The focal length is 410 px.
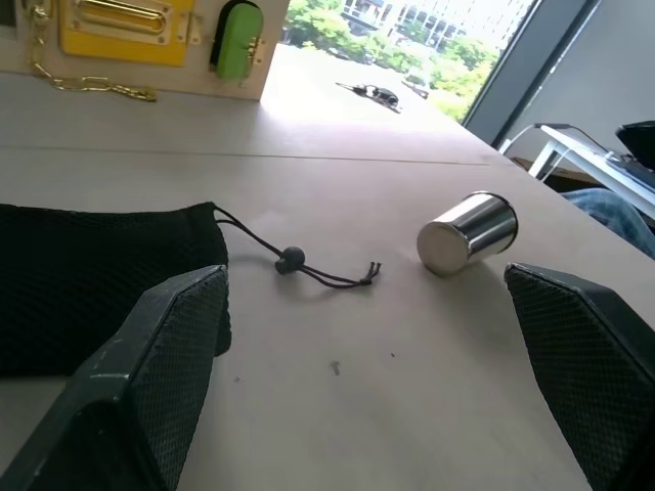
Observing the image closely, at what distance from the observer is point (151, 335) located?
0.214 feet

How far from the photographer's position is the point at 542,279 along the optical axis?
0.285 ft

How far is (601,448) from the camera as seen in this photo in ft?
0.219

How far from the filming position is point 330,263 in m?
0.264

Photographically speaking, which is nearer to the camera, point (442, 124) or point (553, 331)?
point (553, 331)

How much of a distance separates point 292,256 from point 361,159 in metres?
0.222

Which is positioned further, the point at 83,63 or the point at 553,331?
the point at 83,63

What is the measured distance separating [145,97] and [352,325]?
26.6 cm

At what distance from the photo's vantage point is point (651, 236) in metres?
0.660

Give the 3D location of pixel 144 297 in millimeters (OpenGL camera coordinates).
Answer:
(-34, -9, -75)

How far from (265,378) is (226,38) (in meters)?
0.320

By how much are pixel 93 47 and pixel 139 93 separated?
4.7 cm

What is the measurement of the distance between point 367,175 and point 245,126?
0.127 m

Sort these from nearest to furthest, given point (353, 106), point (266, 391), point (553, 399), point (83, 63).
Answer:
point (553, 399), point (266, 391), point (83, 63), point (353, 106)

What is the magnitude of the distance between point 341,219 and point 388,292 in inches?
3.15

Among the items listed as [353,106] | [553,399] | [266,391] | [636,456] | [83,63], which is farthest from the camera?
[353,106]

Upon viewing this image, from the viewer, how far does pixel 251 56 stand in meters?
0.398

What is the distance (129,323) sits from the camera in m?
0.067

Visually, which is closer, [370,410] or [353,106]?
[370,410]

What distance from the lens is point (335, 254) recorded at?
274mm

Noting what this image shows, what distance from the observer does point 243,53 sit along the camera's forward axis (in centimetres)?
38.9

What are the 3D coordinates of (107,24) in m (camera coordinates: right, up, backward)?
(-0.166, 0.168, -0.298)

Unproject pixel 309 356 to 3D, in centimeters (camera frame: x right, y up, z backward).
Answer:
(-0.9, -5.4, -19.7)
